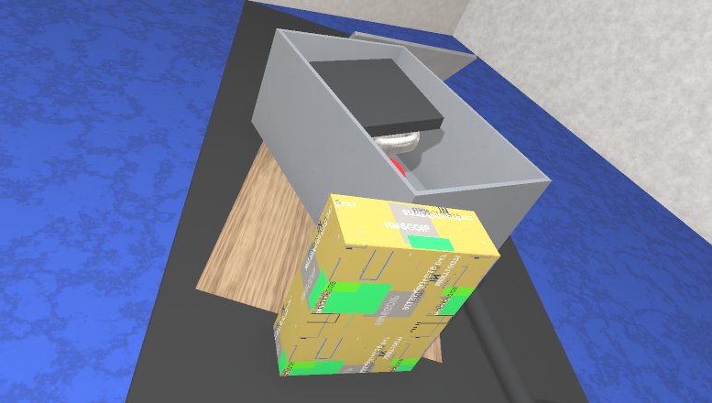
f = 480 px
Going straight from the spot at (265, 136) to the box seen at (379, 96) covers 20.2 cm.
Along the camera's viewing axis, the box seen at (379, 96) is 72.3 cm out.
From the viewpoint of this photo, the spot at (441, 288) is 44.9 cm away.
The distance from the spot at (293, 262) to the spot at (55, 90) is 189.3 cm.
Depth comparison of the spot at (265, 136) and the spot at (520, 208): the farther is the spot at (265, 136).
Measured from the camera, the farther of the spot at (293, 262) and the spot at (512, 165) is the spot at (512, 165).
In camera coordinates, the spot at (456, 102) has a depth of 78.1 cm.
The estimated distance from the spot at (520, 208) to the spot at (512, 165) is 6.9 cm.
